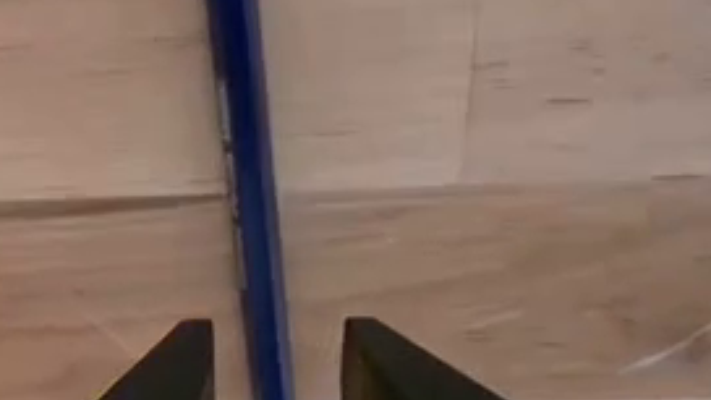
[request] Compute the depth of the point at (435, 179) in camera coordinates. No need to be exact.
[reply] 14 centimetres
[request] What's the depth to the point at (11, 278)? No need to be exact.
[reply] 14 centimetres
[request] depth of the point at (226, 349)
No need to be exact.
[reply] 15 centimetres
[request] Checking: how far is the point at (636, 147) from my camera right now? No need to be exact.
[reply] 14 centimetres
